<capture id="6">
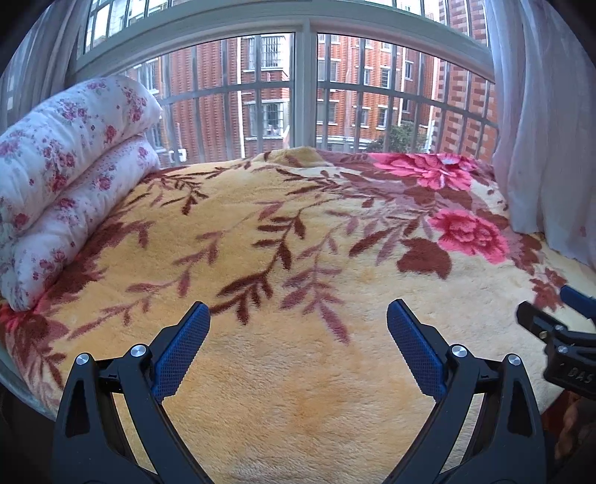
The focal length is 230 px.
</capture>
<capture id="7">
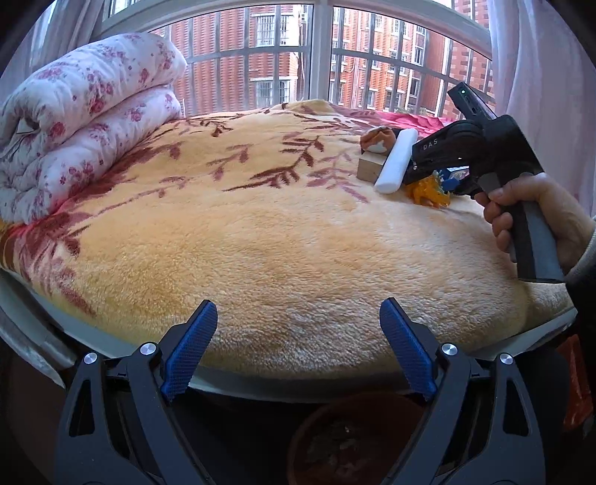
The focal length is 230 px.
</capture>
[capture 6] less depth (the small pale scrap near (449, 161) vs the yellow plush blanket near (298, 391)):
the yellow plush blanket
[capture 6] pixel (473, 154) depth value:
27.1 in
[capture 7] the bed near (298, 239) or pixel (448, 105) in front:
the bed near (298, 239)
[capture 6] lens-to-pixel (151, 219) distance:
13.7 in
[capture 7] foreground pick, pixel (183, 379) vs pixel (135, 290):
pixel (183, 379)
